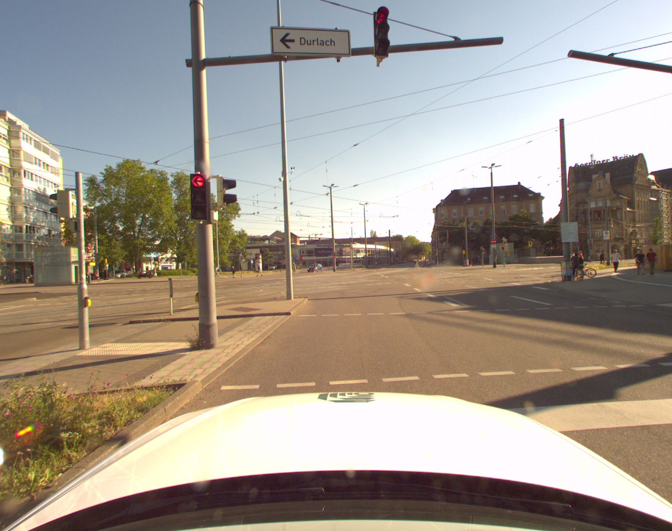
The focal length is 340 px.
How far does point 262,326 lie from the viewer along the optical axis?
844cm

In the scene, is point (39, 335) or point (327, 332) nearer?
point (327, 332)

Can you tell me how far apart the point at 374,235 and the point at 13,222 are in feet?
174

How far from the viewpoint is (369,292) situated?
56.7ft

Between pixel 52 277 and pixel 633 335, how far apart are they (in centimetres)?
4870

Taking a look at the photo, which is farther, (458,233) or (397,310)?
(458,233)

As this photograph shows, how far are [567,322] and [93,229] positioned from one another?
63647mm

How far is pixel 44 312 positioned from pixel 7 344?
7.15m

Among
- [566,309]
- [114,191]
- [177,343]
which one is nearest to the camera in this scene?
[177,343]

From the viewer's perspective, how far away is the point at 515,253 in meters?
68.5

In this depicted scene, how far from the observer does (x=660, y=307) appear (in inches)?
426

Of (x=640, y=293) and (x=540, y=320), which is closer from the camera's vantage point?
(x=540, y=320)

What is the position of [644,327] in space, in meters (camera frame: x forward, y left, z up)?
(7.74, -7.06, -1.39)

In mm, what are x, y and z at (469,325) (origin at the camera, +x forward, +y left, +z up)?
(8378, -3274, -1453)

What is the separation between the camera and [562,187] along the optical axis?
21955 mm

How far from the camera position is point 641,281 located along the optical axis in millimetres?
18278

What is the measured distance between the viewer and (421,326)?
824cm

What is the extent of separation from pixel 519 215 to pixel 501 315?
7699 centimetres

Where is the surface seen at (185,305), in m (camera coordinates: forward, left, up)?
(14.27, 6.19, -1.61)

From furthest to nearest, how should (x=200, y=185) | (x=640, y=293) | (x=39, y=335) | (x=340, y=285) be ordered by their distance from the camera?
(x=340, y=285), (x=640, y=293), (x=39, y=335), (x=200, y=185)

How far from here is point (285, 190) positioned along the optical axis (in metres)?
13.8

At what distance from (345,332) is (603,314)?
7.76m

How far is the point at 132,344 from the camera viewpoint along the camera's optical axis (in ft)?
23.3
